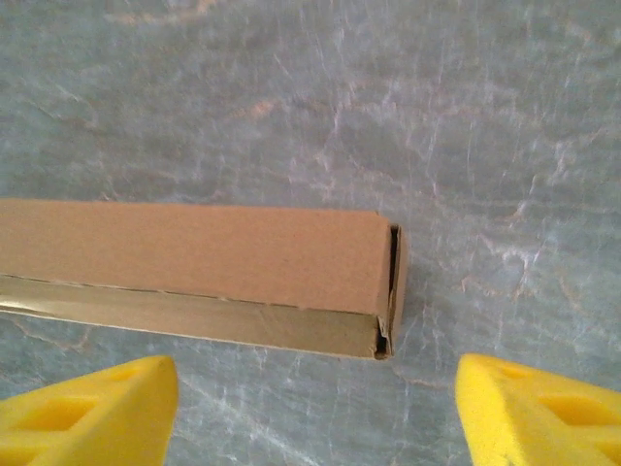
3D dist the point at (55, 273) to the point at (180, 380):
17.1 cm.
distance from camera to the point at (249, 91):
29.6 cm.
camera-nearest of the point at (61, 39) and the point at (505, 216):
The point at (505, 216).
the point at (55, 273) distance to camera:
13.5 cm.
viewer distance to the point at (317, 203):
27.0 cm.
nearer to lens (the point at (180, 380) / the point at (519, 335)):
The point at (519, 335).
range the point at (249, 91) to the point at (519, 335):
25.4 cm.
